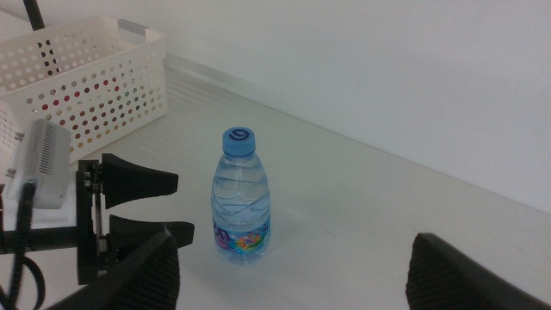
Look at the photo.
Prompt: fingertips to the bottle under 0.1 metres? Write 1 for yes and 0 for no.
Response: 0

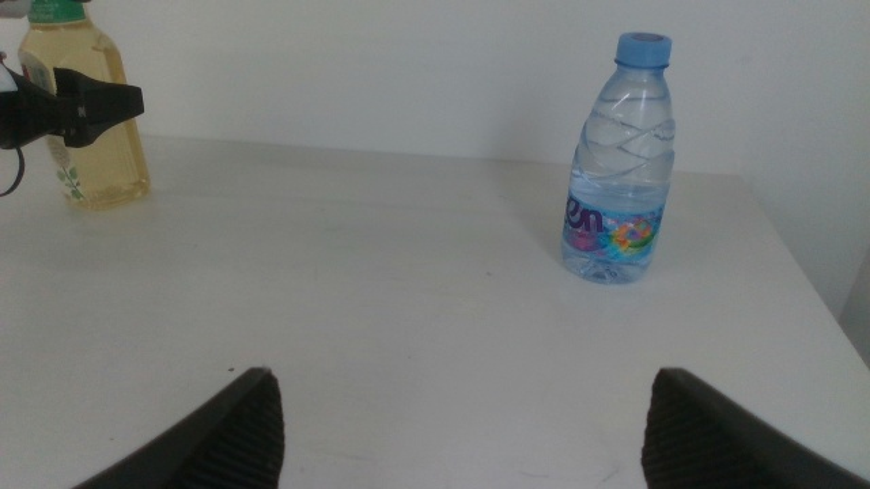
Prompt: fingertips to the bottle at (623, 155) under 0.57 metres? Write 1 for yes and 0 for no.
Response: 1

